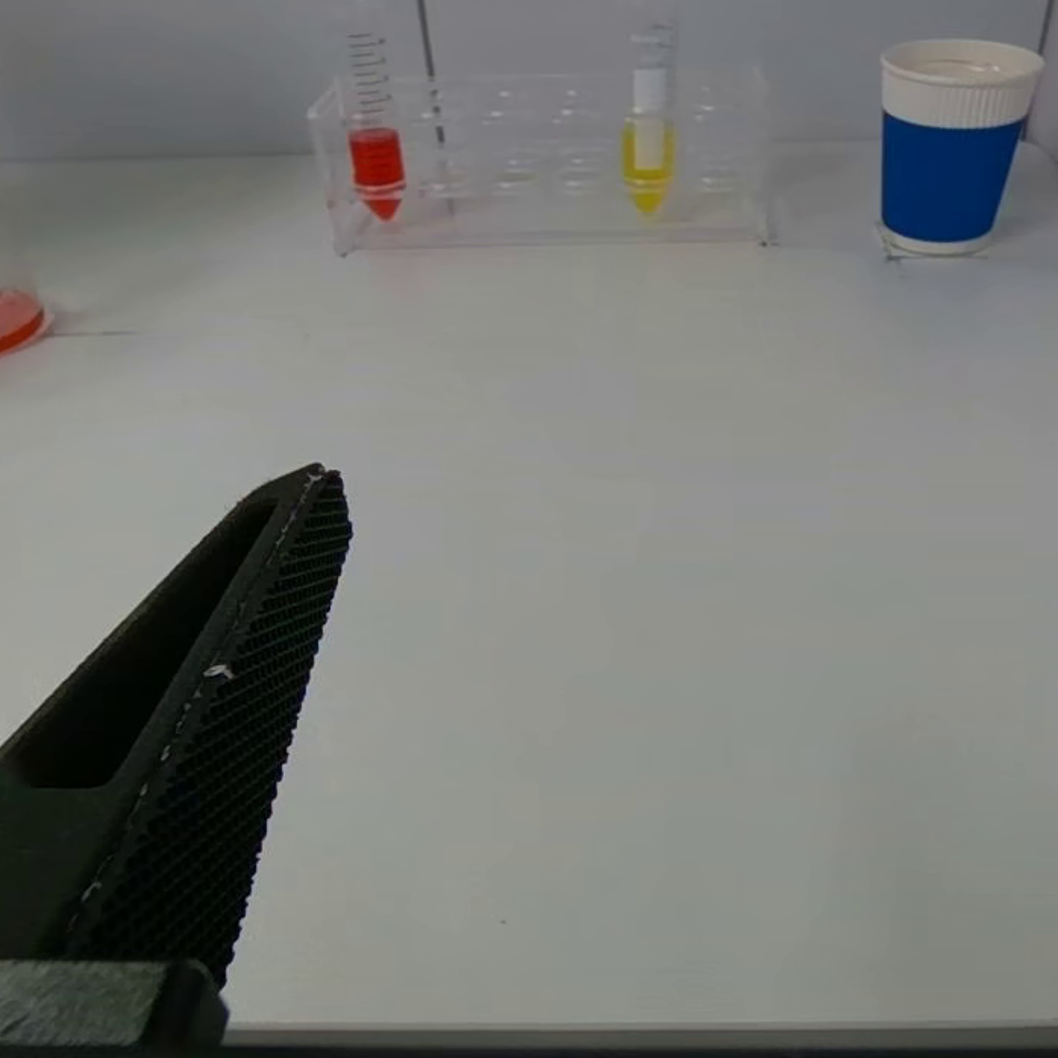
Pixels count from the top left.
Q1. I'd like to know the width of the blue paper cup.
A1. Approx. 6.3 cm

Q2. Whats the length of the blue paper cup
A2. Approx. 10.9 cm

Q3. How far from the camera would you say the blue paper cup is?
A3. Approx. 45.4 cm

